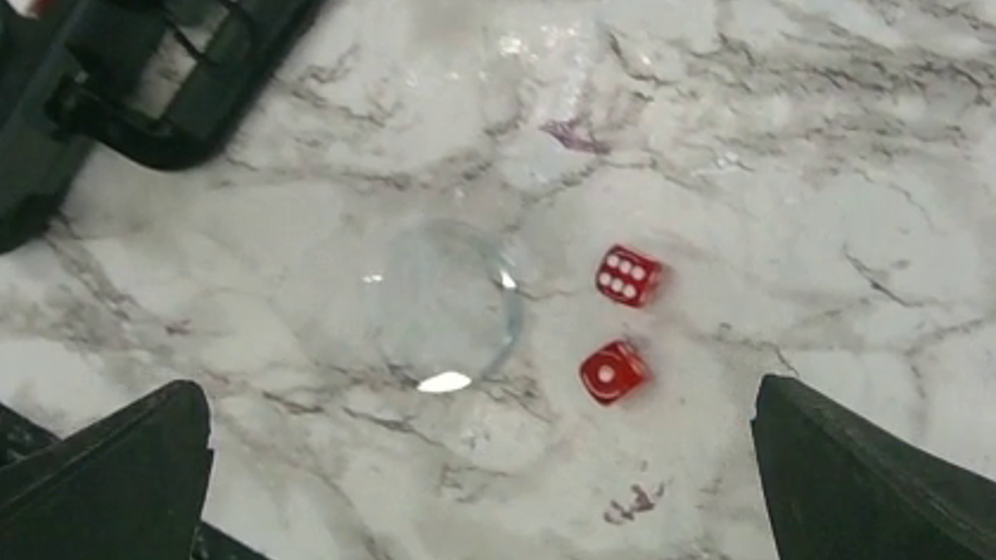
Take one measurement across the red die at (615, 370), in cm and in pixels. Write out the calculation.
Real size ≈ 2.1 cm
Endpoints: (586, 388), (639, 356)
Size in the image = sqrt((639 - 586)^2 + (388 - 356)^2) = 62 px
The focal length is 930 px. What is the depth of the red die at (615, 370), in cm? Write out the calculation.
Depth = focal length * real size / size in the image = 930 * 2.1 / 62 = 31.5 cm
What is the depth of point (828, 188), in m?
0.304
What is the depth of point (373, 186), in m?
0.374
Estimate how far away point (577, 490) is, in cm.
34.0
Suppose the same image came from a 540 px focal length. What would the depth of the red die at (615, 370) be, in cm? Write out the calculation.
Depth = focal length * real size / size in the image = 540 * 2.1 / 62 = 18.3 cm
